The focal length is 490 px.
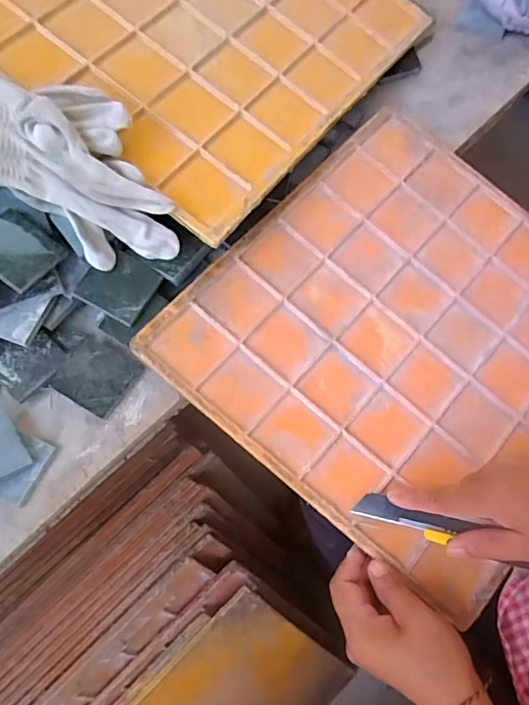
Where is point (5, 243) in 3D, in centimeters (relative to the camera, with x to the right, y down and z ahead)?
(-17.5, -6.9, 38.9)

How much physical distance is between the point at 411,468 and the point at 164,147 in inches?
12.05

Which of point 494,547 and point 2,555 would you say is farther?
point 2,555

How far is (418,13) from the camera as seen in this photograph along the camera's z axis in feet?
1.616

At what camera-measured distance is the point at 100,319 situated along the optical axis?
1.340 feet

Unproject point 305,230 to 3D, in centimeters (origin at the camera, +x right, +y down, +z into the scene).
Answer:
(3.9, -9.4, 42.1)

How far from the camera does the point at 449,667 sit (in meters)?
0.266

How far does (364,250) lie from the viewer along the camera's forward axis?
1.368ft

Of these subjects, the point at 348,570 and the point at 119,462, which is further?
the point at 119,462

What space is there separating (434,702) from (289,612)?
0.324 m

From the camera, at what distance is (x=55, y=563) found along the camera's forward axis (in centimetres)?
47.9

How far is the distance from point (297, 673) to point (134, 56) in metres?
0.668

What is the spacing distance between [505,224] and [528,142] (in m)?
0.736

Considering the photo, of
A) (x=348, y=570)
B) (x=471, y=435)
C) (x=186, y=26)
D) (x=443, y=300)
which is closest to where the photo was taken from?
(x=348, y=570)

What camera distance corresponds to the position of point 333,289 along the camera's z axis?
1.327ft

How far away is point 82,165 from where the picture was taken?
37.1 cm

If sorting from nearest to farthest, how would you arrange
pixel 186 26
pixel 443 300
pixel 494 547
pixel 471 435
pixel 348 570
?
1. pixel 494 547
2. pixel 348 570
3. pixel 471 435
4. pixel 443 300
5. pixel 186 26

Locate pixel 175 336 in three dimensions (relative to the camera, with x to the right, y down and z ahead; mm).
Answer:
(-63, -6, 391)

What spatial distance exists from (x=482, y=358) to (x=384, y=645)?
0.233m

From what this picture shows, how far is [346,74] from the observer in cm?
45.2

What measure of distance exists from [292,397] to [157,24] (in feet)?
1.027

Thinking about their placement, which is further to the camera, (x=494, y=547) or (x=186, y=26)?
(x=186, y=26)

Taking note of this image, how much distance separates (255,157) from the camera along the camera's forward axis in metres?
0.407
